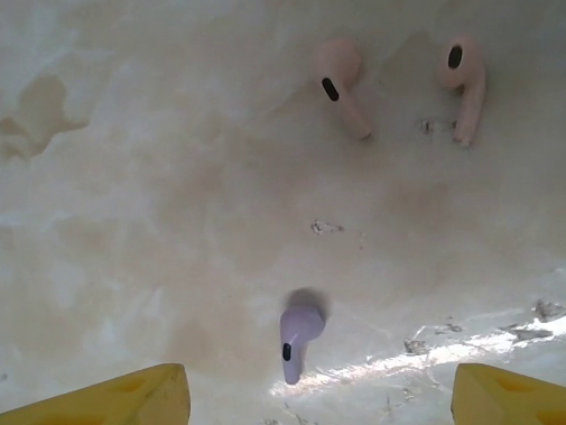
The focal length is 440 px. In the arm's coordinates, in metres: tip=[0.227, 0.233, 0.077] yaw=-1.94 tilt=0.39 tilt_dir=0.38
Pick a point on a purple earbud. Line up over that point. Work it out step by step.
Purple earbud: at (302, 321)
Spot straight below the gripper: (371, 285)
Error right in the image ≈ -0.024 m
Error up in the image ≈ -0.013 m
Image right, in the arm's axes = (cos(yaw), sin(yaw)) = (cos(-1.94), sin(-1.94)) = (-0.361, -0.933)
Image up, in the arm's axes = (-sin(yaw), cos(yaw)) = (0.933, -0.361)
Move = error right * image right + error up * image up = -0.024 * (-0.361, -0.933) + (-0.013) * (0.933, -0.361) = (-0.003, 0.027) m
Goal = tip + move = (0.227, 0.233) + (-0.003, 0.027) = (0.224, 0.260) m
Length of the move = sqrt((-0.003)^2 + 0.027^2) = 0.027 m
Lined up already (within 0.02 m)? 0.027 >= 0.02, so no
